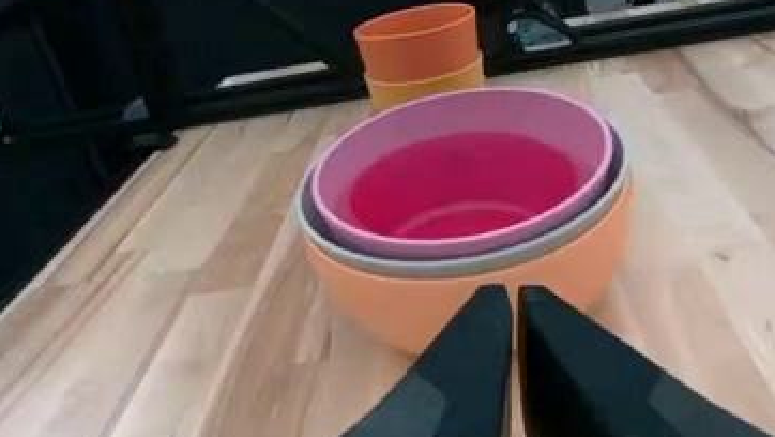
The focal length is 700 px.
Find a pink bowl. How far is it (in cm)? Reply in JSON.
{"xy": [476, 166], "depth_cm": 40.8}
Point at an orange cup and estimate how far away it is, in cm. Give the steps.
Pixel: (420, 43)
Opposite edges: (363, 55), (476, 32)
Size in the image = √((476 - 363)² + (55 - 32)²) = 115 px
True size ≈ 7.4 cm
Distance = focal length × true size / size in the image = 700 × 7.4 / 115 = 45.0 cm
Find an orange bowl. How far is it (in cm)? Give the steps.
Pixel: (405, 307)
Opposite edges: (333, 300), (626, 250)
Size in the image = √((626 - 333)² + (300 - 250)²) = 297 px
True size ≈ 14.1 cm
Distance = focal length × true size / size in the image = 700 × 14.1 / 297 = 33.2 cm
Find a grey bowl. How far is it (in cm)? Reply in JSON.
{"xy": [457, 268], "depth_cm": 28.5}
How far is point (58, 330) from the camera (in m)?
0.43
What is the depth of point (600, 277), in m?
0.32
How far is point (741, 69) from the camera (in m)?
0.64
